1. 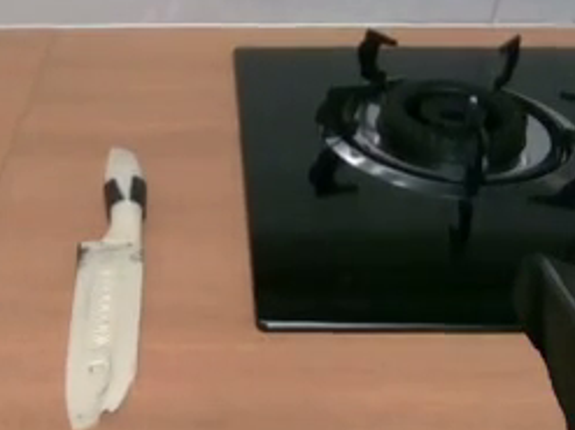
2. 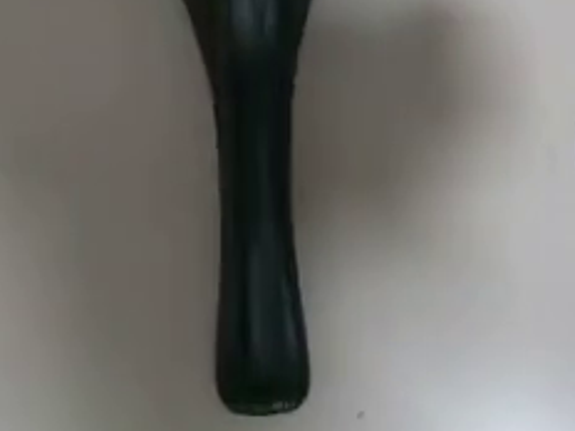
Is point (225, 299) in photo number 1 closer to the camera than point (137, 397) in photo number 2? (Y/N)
N
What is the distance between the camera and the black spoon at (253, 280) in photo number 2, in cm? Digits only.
19.3
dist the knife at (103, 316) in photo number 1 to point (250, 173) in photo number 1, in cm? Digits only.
18.5
